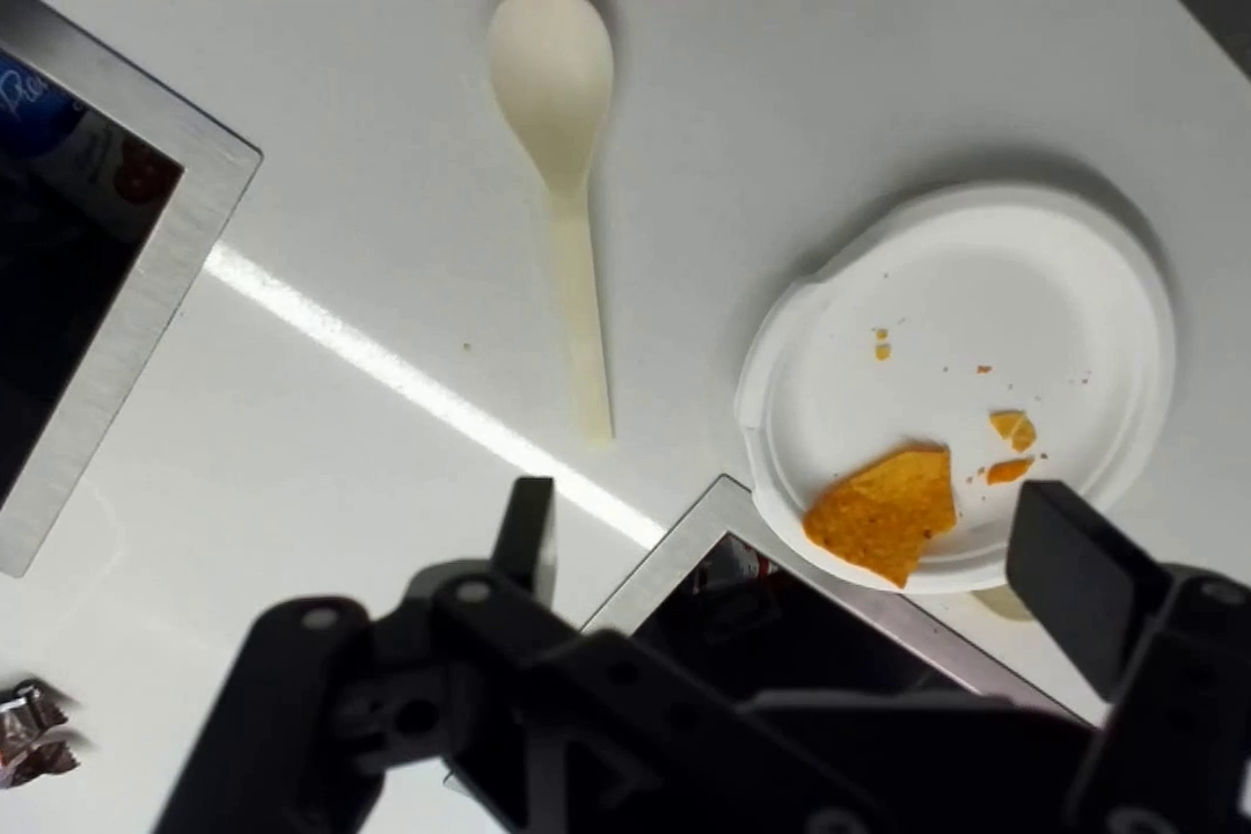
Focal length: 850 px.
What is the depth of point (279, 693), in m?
0.09
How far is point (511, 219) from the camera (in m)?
0.27
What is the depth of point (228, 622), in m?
0.32
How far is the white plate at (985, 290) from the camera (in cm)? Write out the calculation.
Real span ≈ 15.2 cm
Edge pixels: (770, 526), (1147, 253)
Span in pixels = √((1147 − 770)² + (526 − 253)²) = 465 px
Distance = focal length × real span / span in pixels = 850 × 15.2 / 465 = 27.8 cm
